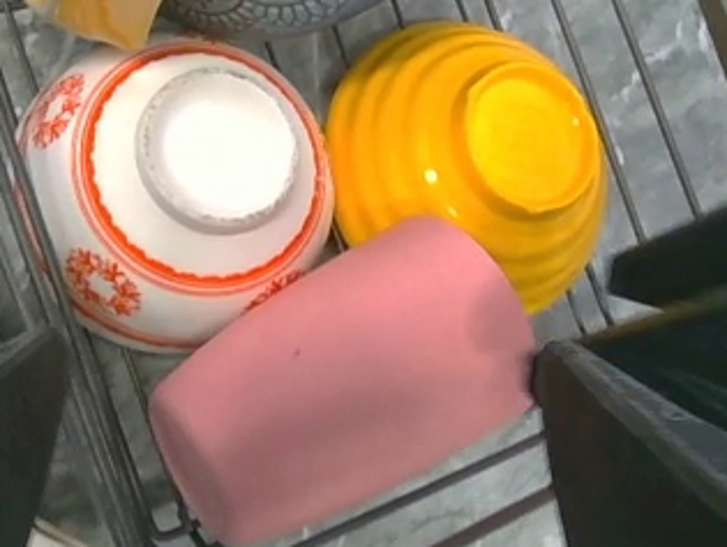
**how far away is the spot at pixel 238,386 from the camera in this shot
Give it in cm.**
24.5 cm

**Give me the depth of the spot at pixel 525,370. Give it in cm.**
28.0 cm

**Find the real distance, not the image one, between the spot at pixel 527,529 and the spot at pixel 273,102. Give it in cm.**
21.8 cm

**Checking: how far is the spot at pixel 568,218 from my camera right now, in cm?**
33.8 cm

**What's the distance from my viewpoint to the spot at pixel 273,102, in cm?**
27.6 cm

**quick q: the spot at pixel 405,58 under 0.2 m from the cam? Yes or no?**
No

